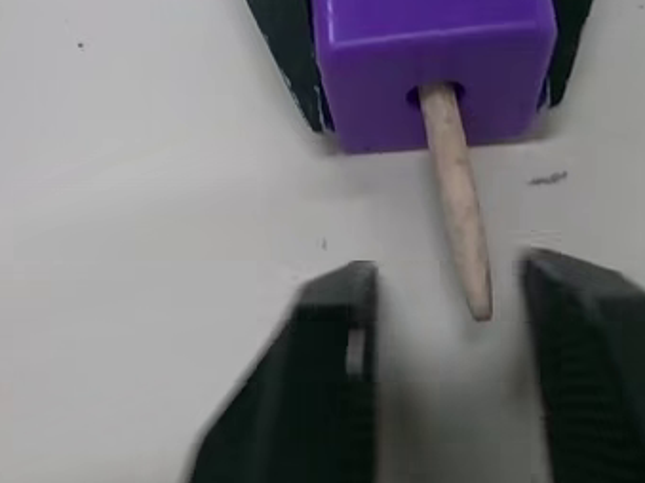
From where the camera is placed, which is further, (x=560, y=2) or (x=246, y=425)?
(x=560, y=2)

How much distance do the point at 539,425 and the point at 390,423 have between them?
0.02 m

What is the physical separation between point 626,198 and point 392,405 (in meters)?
0.04

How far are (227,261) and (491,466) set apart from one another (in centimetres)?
4.5

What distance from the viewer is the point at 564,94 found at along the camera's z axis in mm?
105

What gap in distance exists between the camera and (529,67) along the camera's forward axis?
0.09 meters

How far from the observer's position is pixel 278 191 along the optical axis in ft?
0.36

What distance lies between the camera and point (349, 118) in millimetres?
102

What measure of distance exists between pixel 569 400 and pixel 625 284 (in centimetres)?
1.4

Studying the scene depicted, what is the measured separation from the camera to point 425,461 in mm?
93

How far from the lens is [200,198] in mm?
111

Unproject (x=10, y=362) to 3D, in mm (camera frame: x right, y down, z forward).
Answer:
(-44, 17, 108)

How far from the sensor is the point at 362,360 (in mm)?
77

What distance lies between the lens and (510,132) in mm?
107

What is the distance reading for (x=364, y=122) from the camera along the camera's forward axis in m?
0.10

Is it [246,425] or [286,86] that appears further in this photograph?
[286,86]

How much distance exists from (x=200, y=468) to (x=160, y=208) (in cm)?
5.1

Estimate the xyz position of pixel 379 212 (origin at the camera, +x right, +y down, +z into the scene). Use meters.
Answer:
(0.008, -0.004, 0.108)

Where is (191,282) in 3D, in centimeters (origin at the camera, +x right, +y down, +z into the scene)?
(-1.8, 0.6, 10.7)
